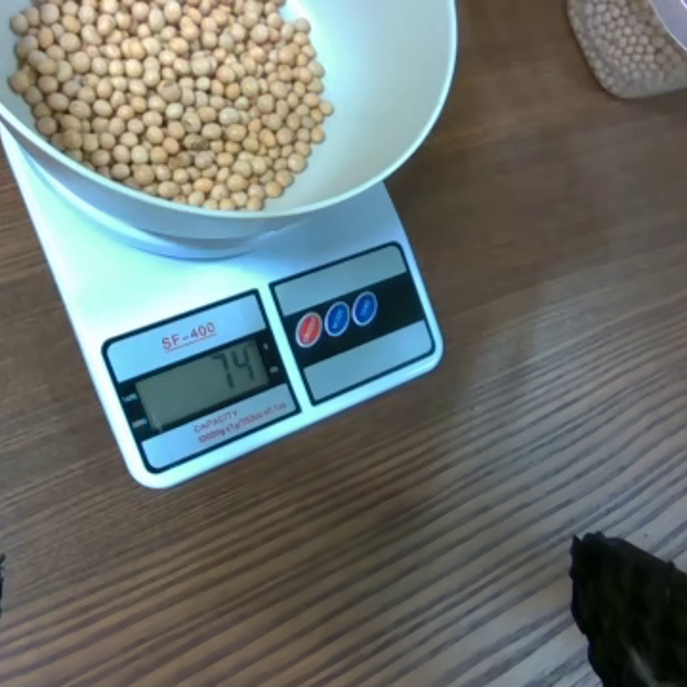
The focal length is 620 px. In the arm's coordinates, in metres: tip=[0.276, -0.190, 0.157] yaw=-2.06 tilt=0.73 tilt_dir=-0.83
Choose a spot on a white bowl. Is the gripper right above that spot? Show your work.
White bowl: pixel (382, 39)
Where the gripper would land: (180, 514)
Offset right in the image ≈ 0.062 m
Offset up in the image ≈ 0.183 m
Image right, in the arm's axes = (cos(yaw), sin(yaw)) = (cos(-2.06), sin(-2.06)) = (-0.470, -0.883)
Image up, in the arm's axes = (-sin(yaw), cos(yaw)) = (0.883, -0.470)
Move = offset right × image right + offset up × image up = 0.062 × (-0.470, -0.883) + 0.183 × (0.883, -0.470) = (0.132, -0.141) m
New position = tip + move = (0.276, -0.190) + (0.132, -0.141) = (0.408, -0.331) m
Distance to move = √(0.132² + (-0.141)²) = 0.193 m
Lined up (within 0.02 m)? 0.193 ≥ 0.02, so no
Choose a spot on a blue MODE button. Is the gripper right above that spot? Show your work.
Blue MODE button: pixel (365, 304)
Where the gripper would land: (180, 514)
Offset right in the image ≈ 0.076 m
Offset up in the image ≈ 0.091 m
Image right, in the arm's axes = (cos(yaw), sin(yaw)) = (cos(-2.06), sin(-2.06)) = (-0.470, -0.883)
Image up, in the arm's axes = (-sin(yaw), cos(yaw)) = (0.883, -0.470)
Move = offset right × image right + offset up × image up = 0.076 × (-0.470, -0.883) + 0.091 × (0.883, -0.470) = (0.045, -0.110) m
New position = tip + move = (0.276, -0.190) + (0.045, -0.110) = (0.321, -0.300) m
Distance to move = √(0.045² + (-0.110)²) = 0.119 m
Lined up (within 0.02 m)? 0.119 ≥ 0.02, so no
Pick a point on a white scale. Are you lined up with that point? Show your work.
White scale: pixel (250, 334)
Where the gripper would land: (180, 514)
Offset right in the image ≈ 0.024 m
Offset up in the image ≈ 0.073 m
Image right, in the arm's axes = (cos(yaw), sin(yaw)) = (cos(-2.06), sin(-2.06)) = (-0.470, -0.883)
Image up, in the arm's axes = (-sin(yaw), cos(yaw)) = (0.883, -0.470)
Move = offset right × image right + offset up × image up = 0.024 × (-0.470, -0.883) + 0.073 × (0.883, -0.470) = (0.053, -0.056) m
New position = tip + move = (0.276, -0.190) + (0.053, -0.056) = (0.329, -0.246) m
Distance to move = √(0.053² + (-0.056)²) = 0.077 m
Lined up (within 0.02 m)? 0.077 ≥ 0.02, so no
